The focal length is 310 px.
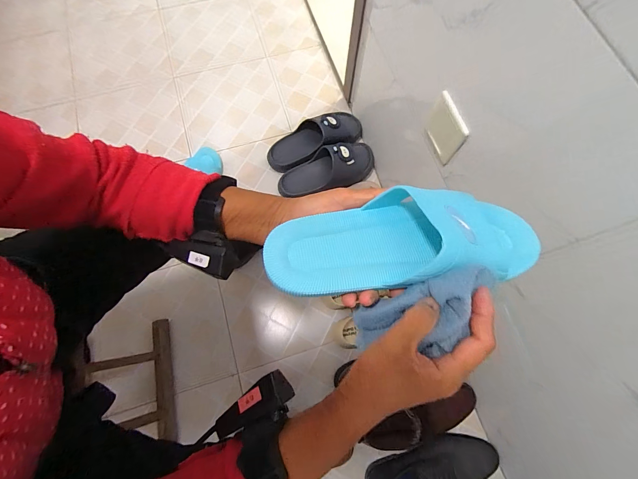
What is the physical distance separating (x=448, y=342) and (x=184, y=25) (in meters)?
1.333

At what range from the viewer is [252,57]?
3.441ft

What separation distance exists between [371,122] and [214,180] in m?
0.739

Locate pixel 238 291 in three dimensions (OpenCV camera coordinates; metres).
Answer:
(-0.211, 0.136, 0.800)

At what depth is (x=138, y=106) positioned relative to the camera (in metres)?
1.012

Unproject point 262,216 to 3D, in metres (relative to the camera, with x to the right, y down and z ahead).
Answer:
(-0.059, -0.023, 0.317)

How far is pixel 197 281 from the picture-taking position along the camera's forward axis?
0.813m

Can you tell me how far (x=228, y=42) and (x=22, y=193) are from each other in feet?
3.382

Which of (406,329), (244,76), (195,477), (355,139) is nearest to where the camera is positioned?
(406,329)

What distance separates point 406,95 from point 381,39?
0.166m

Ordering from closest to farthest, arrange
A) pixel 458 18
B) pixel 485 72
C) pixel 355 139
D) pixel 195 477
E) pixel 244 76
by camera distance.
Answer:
pixel 195 477
pixel 458 18
pixel 485 72
pixel 355 139
pixel 244 76

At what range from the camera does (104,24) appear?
1.175 metres

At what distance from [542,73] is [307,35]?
2.478 feet

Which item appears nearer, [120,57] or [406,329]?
[406,329]

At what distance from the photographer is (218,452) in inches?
10.48

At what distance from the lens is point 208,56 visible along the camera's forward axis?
1.051m

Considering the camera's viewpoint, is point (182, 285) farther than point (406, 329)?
Yes

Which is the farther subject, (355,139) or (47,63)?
(47,63)

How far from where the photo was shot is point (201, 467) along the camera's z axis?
0.263m

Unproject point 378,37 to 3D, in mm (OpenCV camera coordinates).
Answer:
(141, -481, 734)

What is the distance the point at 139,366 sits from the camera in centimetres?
76.5

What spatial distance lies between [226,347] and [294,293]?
603 mm

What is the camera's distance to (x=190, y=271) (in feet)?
2.685
